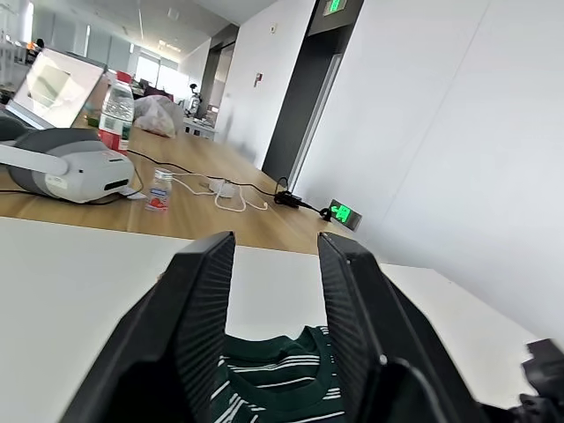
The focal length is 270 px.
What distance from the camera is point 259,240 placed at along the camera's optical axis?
1.849 feet

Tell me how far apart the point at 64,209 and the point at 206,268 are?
0.46 meters

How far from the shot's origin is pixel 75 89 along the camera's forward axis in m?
0.67

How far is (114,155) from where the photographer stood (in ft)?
1.50

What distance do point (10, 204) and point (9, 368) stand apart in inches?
11.07

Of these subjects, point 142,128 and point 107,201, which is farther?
point 142,128

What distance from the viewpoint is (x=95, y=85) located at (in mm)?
653

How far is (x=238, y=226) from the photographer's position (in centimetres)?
58.9

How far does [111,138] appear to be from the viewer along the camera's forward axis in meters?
0.60

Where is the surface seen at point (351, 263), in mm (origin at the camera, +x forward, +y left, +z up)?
(70, -17, -10)

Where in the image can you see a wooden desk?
(176,189)

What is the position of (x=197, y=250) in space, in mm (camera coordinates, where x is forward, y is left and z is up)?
(75, 25, -7)

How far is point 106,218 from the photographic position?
0.42m

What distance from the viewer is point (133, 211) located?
478 millimetres

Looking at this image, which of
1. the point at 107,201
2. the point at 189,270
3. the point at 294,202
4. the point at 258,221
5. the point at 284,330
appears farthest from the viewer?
the point at 294,202

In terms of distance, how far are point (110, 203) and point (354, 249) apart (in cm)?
51.7

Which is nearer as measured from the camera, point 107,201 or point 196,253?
point 196,253

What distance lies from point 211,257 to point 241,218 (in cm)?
56.8
